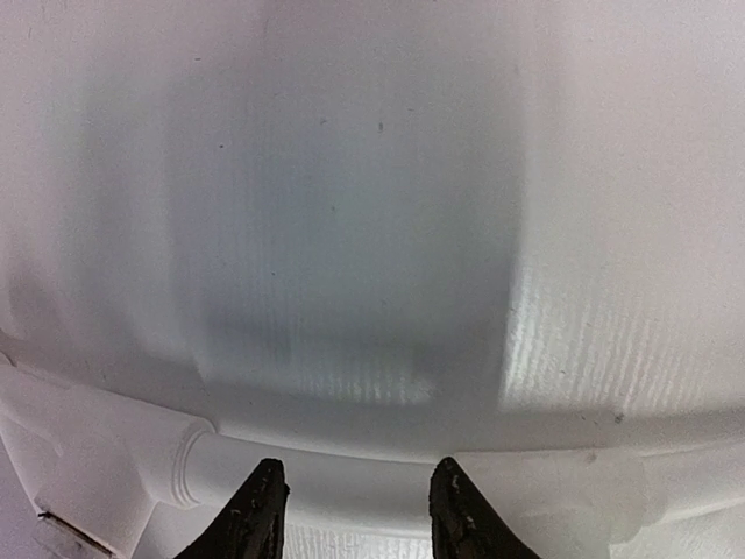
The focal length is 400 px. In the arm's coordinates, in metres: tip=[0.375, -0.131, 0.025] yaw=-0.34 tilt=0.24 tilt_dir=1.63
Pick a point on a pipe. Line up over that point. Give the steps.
Pipe: at (534, 480)
Spot straight below the gripper: (372, 414)
Offset right in the image ≈ 0.044 m
Offset up in the image ≈ 0.000 m
Image right, in the arm's axes = (cos(yaw), sin(yaw)) = (cos(-0.34), sin(-0.34)) = (0.943, -0.333)
Image up, in the arm's axes = (-sin(yaw), cos(yaw)) = (0.333, 0.943)
Move = offset right × image right + offset up × image up = 0.044 × (0.943, -0.333) + 0.000 × (0.333, 0.943) = (0.041, -0.015) m
New position = tip + move = (0.375, -0.131) + (0.041, -0.015) = (0.416, -0.146) m
Distance to move = √(0.041² + (-0.015)²) = 0.044 m
Lined up already (within 0.02 m)? 0.044 ≥ 0.02, so no
